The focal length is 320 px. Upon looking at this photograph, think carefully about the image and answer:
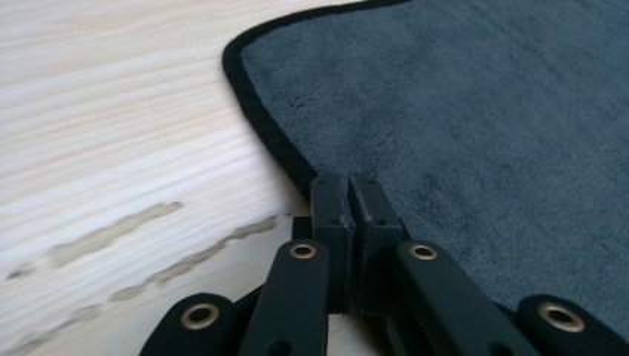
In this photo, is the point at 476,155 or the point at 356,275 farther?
the point at 476,155

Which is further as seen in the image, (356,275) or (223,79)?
(223,79)

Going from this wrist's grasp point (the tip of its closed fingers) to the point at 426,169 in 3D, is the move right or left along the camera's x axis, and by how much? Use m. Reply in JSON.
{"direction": "right", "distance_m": 0.039}

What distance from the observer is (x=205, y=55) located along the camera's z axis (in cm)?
17.2

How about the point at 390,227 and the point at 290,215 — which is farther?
the point at 290,215

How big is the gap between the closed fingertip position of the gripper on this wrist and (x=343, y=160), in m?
0.027

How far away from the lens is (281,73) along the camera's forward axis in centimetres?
17.1

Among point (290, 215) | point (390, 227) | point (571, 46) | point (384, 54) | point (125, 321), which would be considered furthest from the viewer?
point (571, 46)

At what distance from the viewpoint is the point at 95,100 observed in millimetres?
147

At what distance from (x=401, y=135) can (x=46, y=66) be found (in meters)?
0.174

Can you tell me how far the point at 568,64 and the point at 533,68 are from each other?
0.030m

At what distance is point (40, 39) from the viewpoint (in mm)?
163

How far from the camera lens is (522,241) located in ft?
0.390

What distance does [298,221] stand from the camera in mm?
92

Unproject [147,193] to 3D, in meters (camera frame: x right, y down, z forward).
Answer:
(-0.066, 0.006, 0.126)

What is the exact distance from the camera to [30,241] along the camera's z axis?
111 millimetres

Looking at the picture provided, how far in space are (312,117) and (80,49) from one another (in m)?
0.124

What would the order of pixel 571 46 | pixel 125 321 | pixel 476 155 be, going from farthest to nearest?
pixel 571 46 → pixel 476 155 → pixel 125 321

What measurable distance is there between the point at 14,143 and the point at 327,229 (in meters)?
0.138

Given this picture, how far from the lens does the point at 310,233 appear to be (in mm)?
87

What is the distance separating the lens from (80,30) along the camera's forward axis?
6.71 inches

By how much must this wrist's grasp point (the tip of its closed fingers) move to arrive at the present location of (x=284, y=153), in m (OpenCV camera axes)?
(-0.023, -0.018, 0.023)

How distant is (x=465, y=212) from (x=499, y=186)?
30 millimetres

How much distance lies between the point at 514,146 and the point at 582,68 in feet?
0.331

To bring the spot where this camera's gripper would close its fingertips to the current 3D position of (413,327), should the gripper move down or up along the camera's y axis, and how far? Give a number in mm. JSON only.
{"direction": "down", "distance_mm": 25}

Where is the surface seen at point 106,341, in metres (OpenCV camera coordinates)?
(-0.065, 0.051, 0.099)

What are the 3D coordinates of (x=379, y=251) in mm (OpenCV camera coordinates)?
(16, 18, 79)
